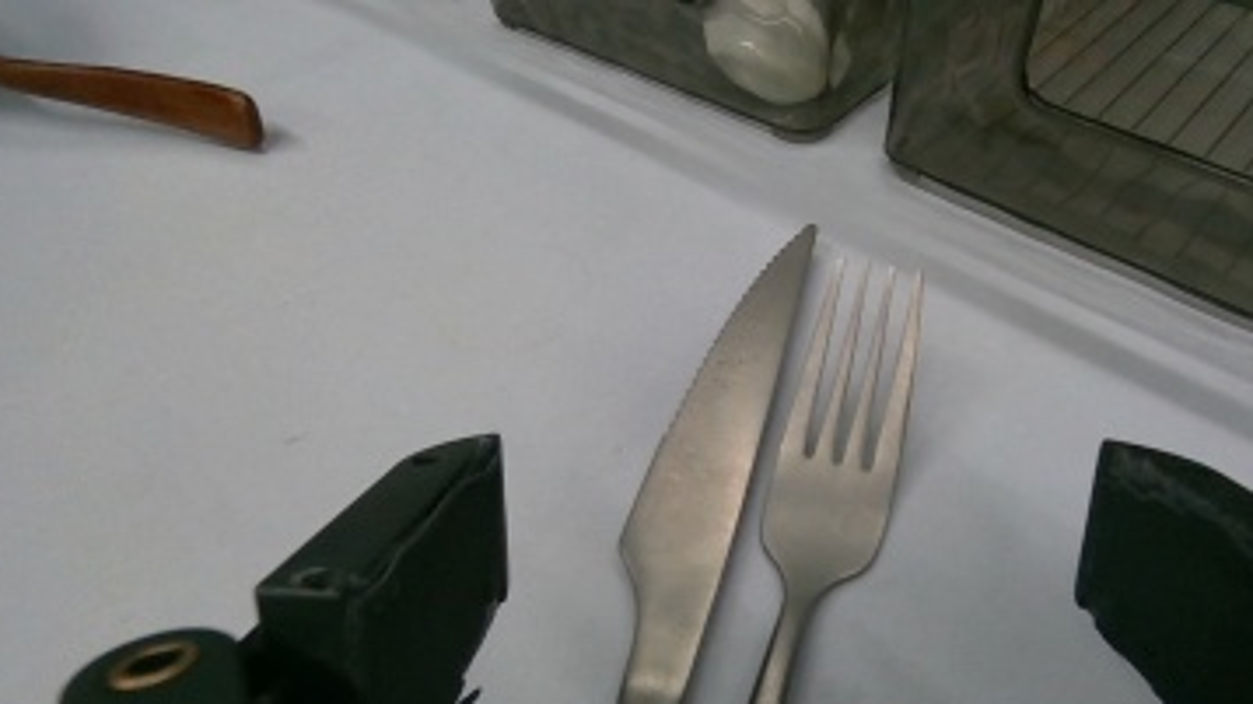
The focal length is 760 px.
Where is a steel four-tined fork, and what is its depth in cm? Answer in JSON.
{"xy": [827, 509], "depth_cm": 14.6}
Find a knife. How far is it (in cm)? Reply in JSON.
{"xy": [687, 499], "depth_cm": 14.9}
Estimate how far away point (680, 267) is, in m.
0.193
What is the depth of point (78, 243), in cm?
21.9
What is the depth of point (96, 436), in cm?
17.2
